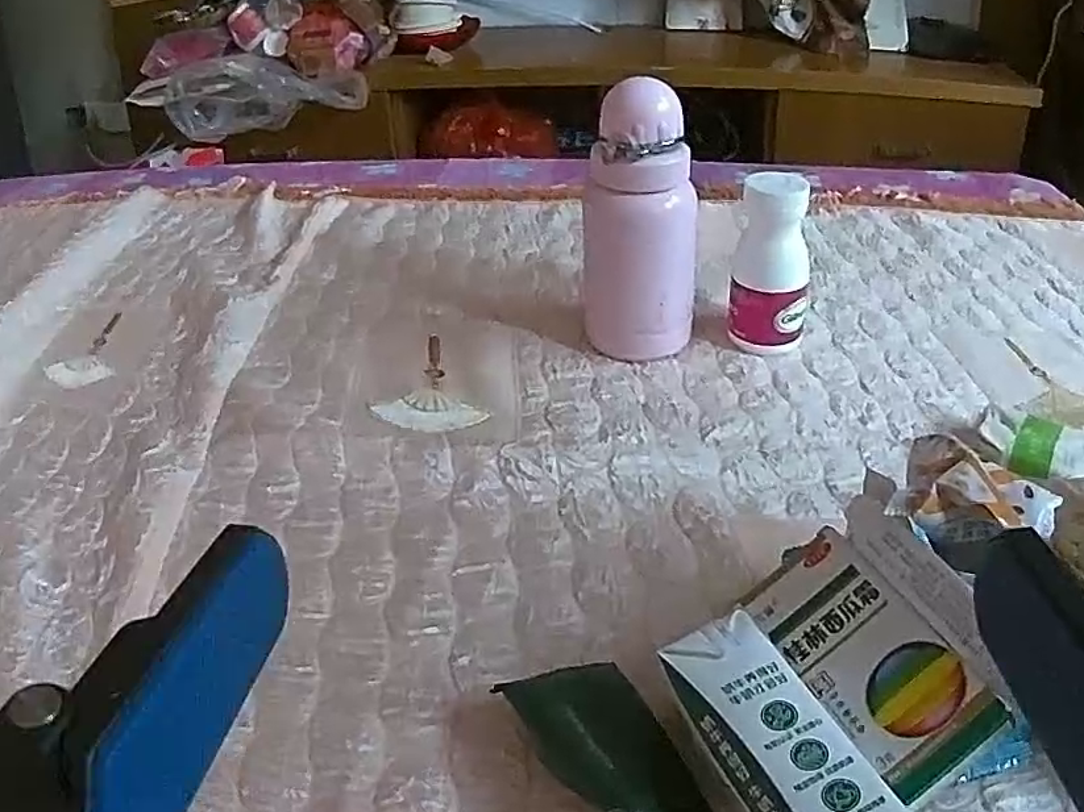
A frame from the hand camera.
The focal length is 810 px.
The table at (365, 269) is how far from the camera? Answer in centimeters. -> 59.1 centimeters.
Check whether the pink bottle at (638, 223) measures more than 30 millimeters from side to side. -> Yes.
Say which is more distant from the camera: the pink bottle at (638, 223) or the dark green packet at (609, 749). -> The pink bottle.
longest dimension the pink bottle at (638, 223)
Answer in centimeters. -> 16.8 centimeters.
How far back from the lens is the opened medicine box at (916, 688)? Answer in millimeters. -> 226 millimeters.
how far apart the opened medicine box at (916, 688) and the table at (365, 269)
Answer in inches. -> 19.2 inches.
